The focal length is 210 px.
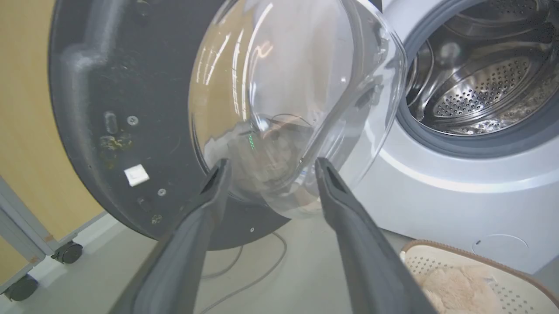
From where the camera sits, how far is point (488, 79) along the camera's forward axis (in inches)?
24.99

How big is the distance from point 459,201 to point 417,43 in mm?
387

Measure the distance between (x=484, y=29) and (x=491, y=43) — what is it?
0.175 feet

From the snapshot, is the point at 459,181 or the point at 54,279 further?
the point at 54,279

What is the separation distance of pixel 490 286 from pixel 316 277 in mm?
383

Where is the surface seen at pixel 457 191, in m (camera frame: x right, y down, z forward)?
(0.432, 0.096, 0.491)

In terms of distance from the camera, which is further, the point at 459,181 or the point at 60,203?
the point at 60,203

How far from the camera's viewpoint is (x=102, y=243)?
695mm

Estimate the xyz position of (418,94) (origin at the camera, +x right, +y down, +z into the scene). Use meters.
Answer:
(0.519, -0.206, 0.767)

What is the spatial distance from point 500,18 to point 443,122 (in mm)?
349

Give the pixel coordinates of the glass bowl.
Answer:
[297,109]

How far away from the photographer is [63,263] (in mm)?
639

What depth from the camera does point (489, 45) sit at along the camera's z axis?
23.46 inches

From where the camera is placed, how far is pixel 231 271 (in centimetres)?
59.5

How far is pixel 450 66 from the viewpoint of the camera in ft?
2.227

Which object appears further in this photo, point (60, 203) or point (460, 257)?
point (60, 203)

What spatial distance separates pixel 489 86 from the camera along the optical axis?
2.092ft

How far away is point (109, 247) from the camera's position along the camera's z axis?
0.677 m
